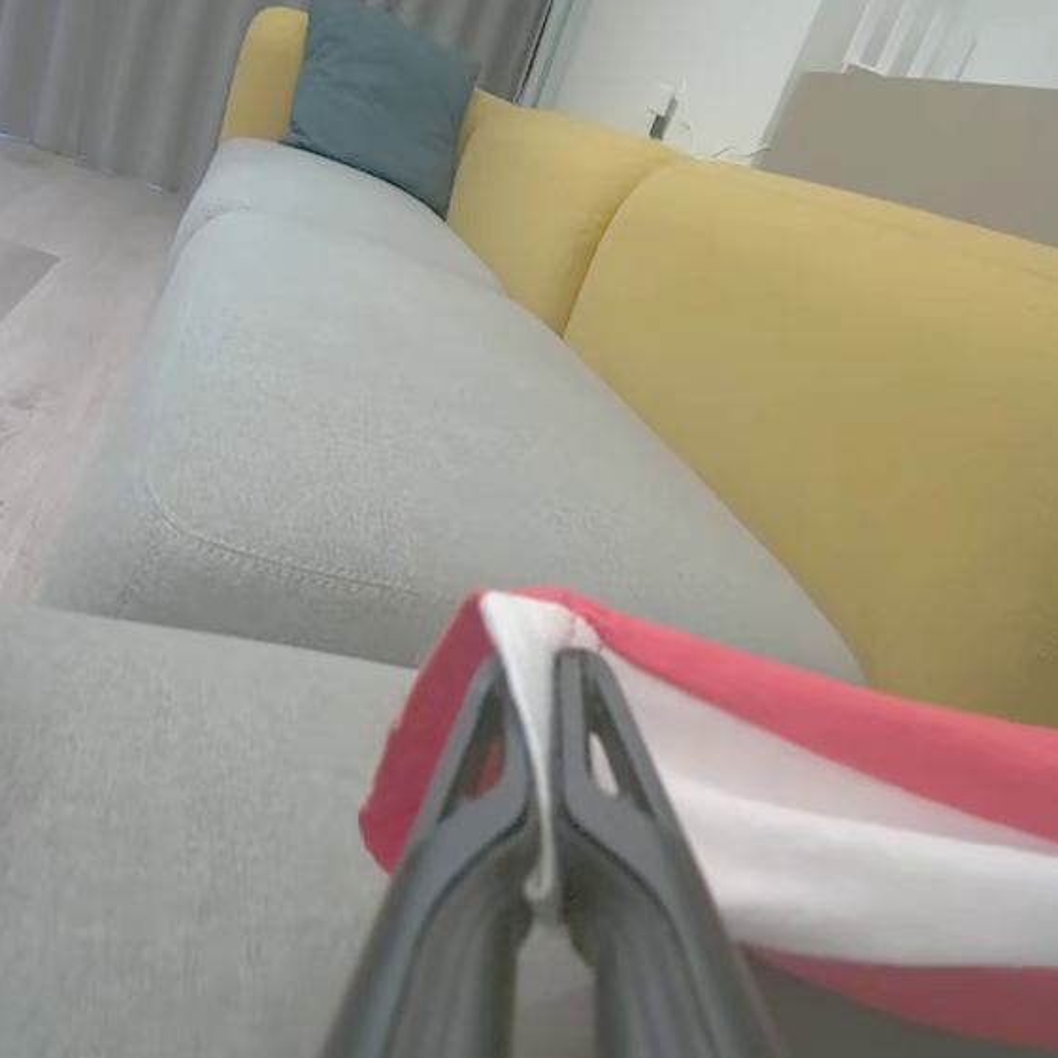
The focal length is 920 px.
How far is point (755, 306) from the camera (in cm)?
105.4
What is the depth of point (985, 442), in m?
0.715
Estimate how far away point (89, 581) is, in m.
0.505
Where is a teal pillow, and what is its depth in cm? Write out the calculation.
Location: (383, 83)
Endpoints: (303, 63), (458, 135)
Span in pixels = √((458 − 303)² + (135 − 63)²) = 171 px
Actual span ≈ 43.1 cm
Depth = focal length × actual span ÷ span in pixels = 920 × 43.1 ÷ 171 = 231.9 cm
